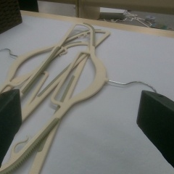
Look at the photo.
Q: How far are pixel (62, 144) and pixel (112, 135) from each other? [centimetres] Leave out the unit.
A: 6.2
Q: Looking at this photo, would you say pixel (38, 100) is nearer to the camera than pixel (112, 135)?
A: No
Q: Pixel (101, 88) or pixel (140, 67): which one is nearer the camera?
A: pixel (101, 88)
